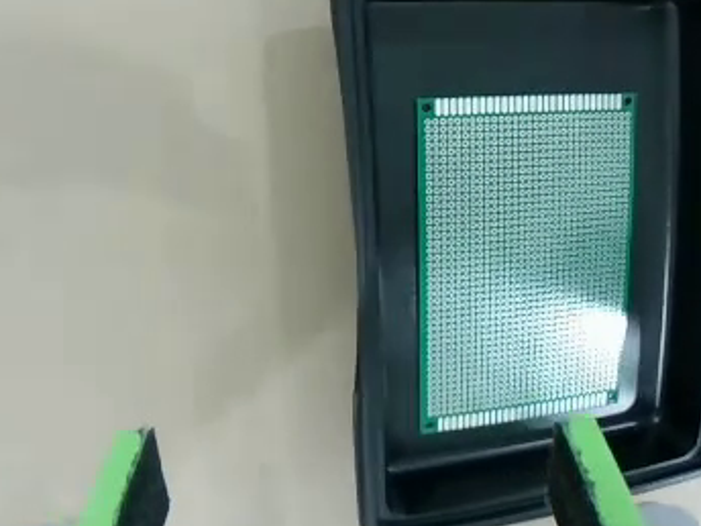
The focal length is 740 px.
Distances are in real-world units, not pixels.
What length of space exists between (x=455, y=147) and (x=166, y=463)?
0.149 metres

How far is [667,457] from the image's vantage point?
260 millimetres

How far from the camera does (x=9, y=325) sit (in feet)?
0.751

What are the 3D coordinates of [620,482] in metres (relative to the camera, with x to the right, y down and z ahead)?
(0.046, 0.038, 0.116)

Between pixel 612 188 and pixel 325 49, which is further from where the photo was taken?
pixel 612 188

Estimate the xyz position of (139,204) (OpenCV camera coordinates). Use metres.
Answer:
(-0.067, -0.018, 0.226)

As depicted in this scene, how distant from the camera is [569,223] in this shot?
9.82 inches

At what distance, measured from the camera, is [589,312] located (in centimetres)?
26.1

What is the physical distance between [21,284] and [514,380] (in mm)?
176

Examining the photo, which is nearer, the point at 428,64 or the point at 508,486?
the point at 428,64

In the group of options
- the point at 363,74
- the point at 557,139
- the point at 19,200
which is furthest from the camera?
the point at 557,139

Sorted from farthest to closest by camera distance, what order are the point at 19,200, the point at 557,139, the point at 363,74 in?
the point at 557,139
the point at 19,200
the point at 363,74

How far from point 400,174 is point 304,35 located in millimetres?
54

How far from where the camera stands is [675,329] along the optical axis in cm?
26.4

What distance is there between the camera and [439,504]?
0.249 m

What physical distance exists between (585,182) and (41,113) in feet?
0.599

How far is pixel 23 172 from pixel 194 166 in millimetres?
56

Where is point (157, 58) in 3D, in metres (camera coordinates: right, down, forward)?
(-0.059, -0.062, 0.214)

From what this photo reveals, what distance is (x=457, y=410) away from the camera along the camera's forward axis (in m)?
0.263

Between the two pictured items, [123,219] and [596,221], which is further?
[596,221]

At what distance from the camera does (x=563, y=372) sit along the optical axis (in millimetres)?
266

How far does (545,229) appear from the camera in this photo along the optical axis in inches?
9.79

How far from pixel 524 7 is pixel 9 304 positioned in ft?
0.645
